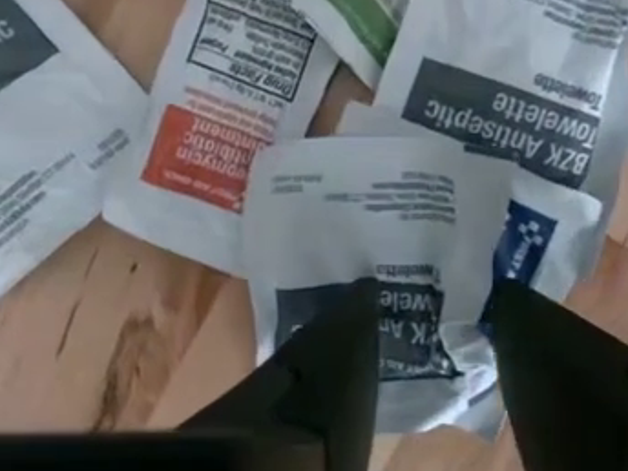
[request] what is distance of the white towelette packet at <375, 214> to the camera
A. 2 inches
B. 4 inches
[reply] B
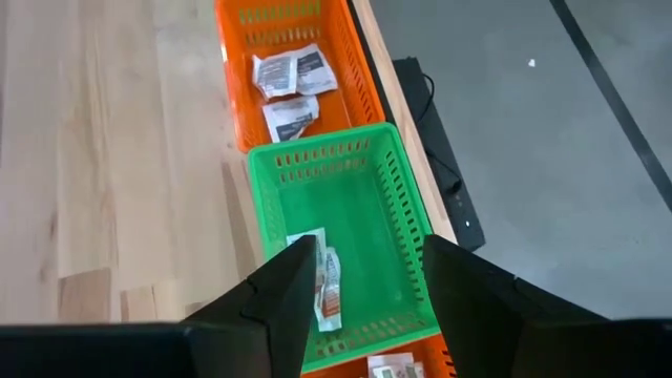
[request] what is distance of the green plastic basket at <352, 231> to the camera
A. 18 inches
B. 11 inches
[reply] B
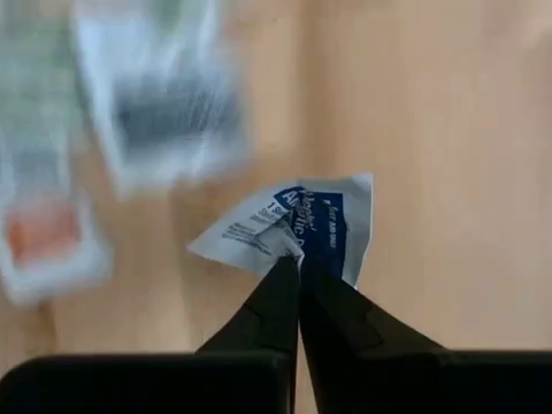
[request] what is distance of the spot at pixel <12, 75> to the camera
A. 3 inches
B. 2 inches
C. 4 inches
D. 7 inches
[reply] C
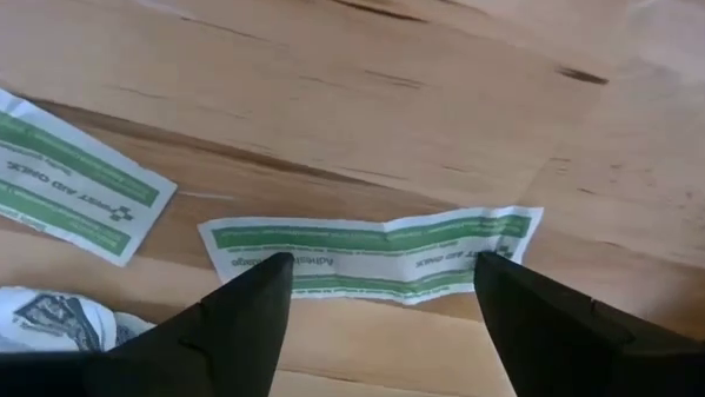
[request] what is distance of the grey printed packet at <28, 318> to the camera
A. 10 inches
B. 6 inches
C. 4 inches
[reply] C
